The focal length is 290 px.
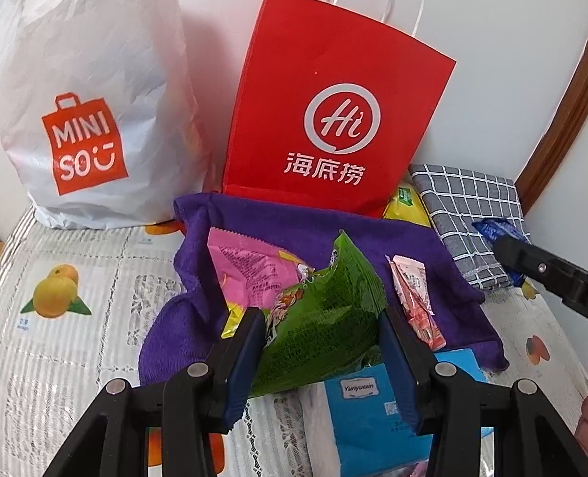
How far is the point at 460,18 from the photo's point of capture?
0.29 metres

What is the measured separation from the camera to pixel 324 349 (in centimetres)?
10.6

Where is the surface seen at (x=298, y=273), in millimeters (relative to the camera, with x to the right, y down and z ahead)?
(3, 29, 237)

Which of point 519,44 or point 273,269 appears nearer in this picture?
point 273,269

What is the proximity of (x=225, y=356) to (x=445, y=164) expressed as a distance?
0.54 m

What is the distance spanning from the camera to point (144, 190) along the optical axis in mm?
266

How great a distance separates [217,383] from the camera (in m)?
0.07

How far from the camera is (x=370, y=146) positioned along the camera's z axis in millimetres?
315

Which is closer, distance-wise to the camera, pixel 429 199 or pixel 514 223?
pixel 429 199

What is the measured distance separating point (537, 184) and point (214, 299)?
75.6 cm

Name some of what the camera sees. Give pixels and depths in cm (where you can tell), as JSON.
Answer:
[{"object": "white plastic shopping bag", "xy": [92, 104], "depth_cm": 18.5}, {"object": "green snack packet", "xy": [326, 314], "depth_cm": 10.5}, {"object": "blue packet", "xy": [497, 230], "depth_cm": 16.0}, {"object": "purple cloth", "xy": [194, 259], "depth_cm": 24.8}, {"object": "fruit-print tablecloth", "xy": [45, 338]}, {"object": "red paper bag", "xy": [335, 113], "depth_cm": 28.2}]

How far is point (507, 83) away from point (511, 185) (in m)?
0.25

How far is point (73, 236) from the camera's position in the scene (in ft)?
0.87

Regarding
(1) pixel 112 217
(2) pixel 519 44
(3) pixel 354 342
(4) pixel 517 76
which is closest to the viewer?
(3) pixel 354 342

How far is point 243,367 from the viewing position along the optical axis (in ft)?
0.27

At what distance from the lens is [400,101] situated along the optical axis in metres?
0.28

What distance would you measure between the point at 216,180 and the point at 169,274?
0.18m

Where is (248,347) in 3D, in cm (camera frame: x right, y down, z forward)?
(-1.6, 3.6, 9.1)
